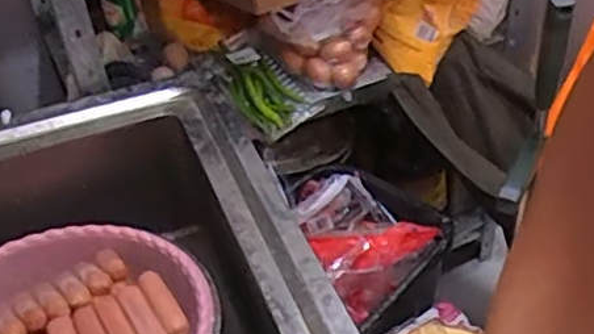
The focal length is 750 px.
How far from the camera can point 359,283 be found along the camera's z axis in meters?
1.197

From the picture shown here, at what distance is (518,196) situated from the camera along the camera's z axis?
88.8cm

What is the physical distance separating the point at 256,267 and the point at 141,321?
0.148 metres

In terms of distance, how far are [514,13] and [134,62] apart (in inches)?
27.14

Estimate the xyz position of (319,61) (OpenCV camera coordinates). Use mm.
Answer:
(44, -182, 1301)

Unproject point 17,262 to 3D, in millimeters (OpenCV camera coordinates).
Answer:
(-346, 122, 1015)

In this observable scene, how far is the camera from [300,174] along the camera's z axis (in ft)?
4.403

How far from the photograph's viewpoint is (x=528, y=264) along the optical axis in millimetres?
397

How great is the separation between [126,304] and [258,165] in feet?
0.740

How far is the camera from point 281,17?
1.188 meters

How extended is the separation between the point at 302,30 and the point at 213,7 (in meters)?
0.221

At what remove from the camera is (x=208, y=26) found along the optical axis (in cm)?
139.5

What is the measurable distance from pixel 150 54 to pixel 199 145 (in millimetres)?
386

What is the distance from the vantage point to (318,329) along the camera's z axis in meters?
0.741

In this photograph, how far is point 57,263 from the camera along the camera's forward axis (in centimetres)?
102.6

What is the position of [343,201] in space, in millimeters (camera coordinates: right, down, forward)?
(82, 59, 1257)

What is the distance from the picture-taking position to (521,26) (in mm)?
1402
